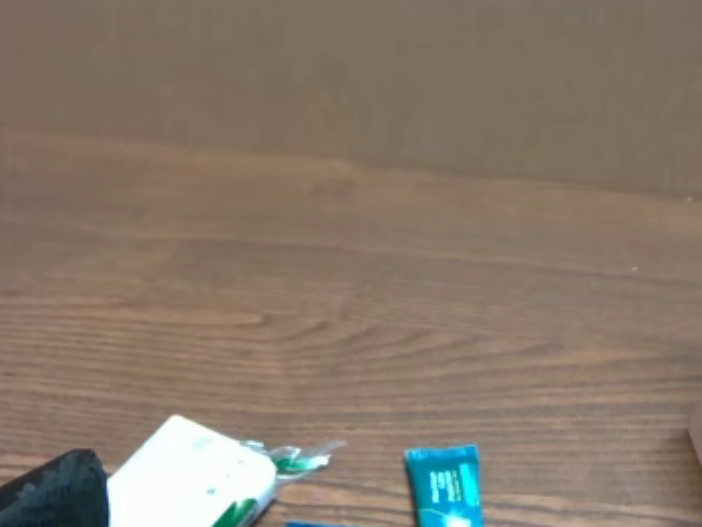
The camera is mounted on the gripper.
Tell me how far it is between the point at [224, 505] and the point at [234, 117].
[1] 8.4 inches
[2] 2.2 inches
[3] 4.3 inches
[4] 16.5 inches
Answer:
4
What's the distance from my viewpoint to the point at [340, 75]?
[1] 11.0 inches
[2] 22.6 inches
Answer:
2
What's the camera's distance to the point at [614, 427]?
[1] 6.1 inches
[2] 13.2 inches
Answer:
2
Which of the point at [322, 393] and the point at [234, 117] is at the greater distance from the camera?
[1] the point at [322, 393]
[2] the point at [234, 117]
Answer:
2
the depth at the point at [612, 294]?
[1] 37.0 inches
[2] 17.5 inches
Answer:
2
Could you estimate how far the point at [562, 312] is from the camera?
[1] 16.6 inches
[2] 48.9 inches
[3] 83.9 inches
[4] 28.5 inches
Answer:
1
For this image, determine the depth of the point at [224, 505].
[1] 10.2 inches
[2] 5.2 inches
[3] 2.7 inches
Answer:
1
